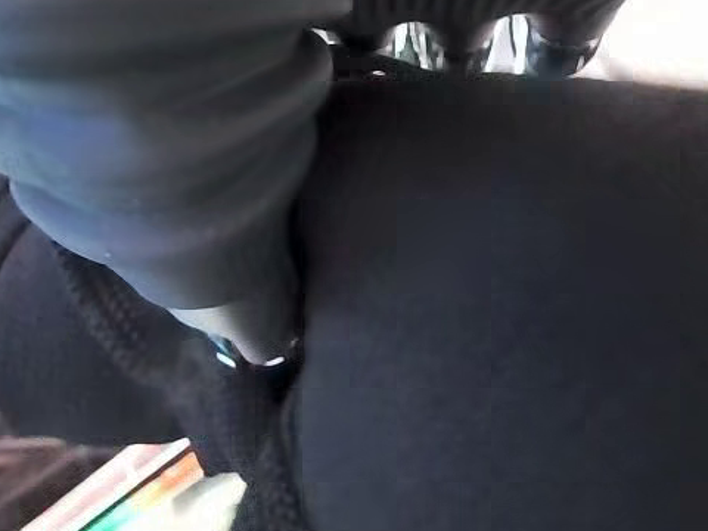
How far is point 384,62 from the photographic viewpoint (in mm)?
90

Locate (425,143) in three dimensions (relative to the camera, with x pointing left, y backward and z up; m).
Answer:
(-0.012, -0.076, 0.020)

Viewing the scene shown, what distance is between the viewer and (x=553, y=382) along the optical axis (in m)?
0.059

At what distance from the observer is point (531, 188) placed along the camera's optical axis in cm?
6.8

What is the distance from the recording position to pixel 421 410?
6.4 centimetres

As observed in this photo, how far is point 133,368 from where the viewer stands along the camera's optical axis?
0.092 meters

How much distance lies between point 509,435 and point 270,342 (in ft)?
0.132

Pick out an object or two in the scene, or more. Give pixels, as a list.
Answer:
- black cloth (589,360)

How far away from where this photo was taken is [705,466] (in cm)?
5.0

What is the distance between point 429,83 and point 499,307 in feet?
0.136

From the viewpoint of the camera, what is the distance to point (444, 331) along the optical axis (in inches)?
2.63

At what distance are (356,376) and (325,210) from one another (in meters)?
0.027

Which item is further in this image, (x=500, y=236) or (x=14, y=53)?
(x=500, y=236)

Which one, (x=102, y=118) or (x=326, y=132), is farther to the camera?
(x=326, y=132)

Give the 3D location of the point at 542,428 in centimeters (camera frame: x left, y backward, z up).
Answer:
(-2.4, -5.8, -2.1)

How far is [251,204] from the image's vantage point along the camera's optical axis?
6.1 centimetres
